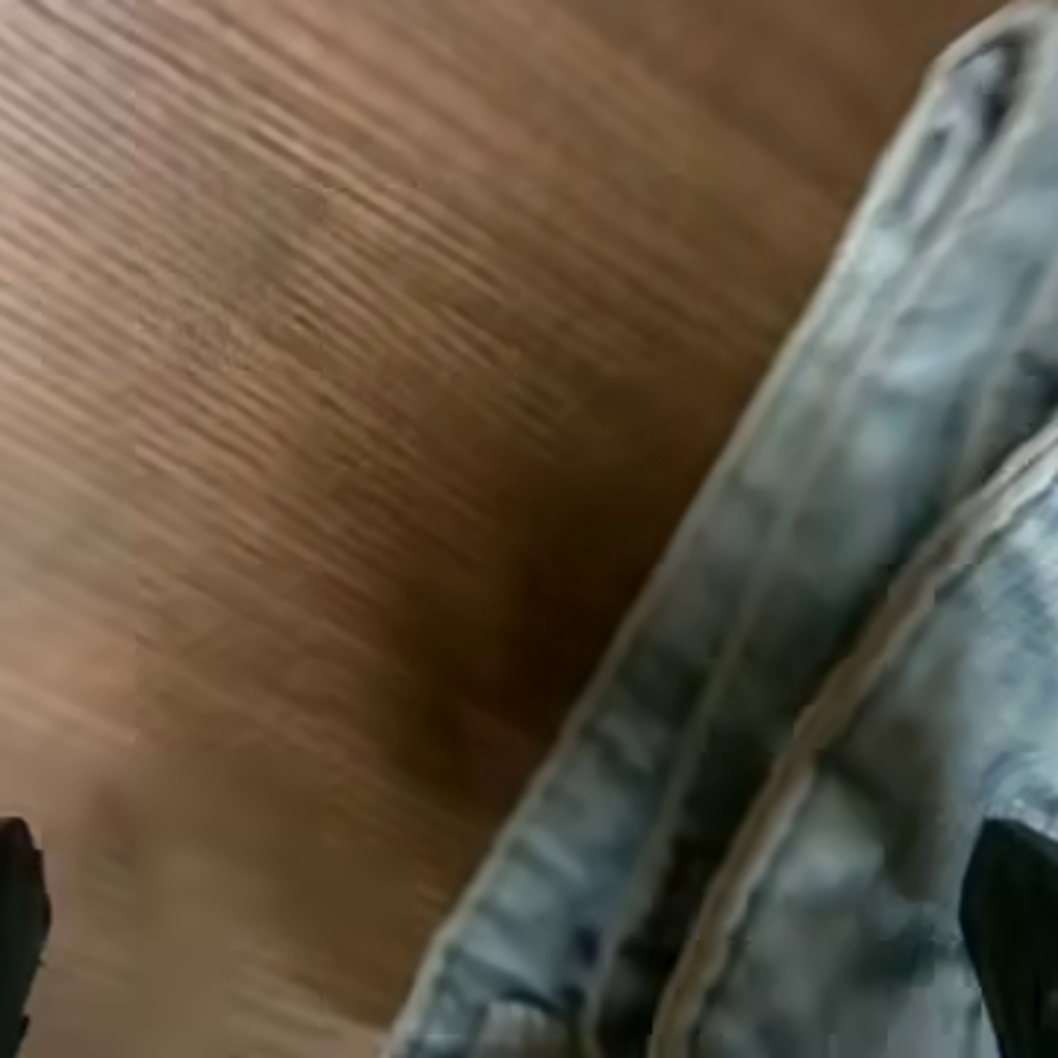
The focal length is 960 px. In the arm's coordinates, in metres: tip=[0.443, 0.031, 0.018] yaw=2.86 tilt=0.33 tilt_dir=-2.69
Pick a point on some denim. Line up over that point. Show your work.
Denim: at (997, 157)
Spot straight below the gripper: (447, 736)
Error right in the picture ≈ 0.066 m
Error up in the picture ≈ 0.072 m
Picture right, in the arm's axes = (cos(yaw), sin(yaw)) = (cos(2.86), sin(2.86)) = (-0.961, 0.278)
Picture up, in the arm's axes = (-sin(yaw), cos(yaw)) = (-0.278, -0.961)
Move = error right × picture right + error up × picture up = 0.066 × (-0.961, 0.278) + 0.072 × (-0.278, -0.961) = (-0.083, -0.051) m
Target = tip + move = (0.443, 0.031) + (-0.083, -0.051) = (0.360, -0.020) m
Distance to move = √((-0.083)² + (-0.051)²) = 0.097 m
Lined up before the move (within 0.02 m)? 0.097 ≥ 0.02, so no
